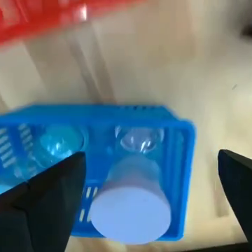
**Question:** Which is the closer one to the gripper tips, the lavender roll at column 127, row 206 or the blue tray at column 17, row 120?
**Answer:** The answer is the lavender roll.

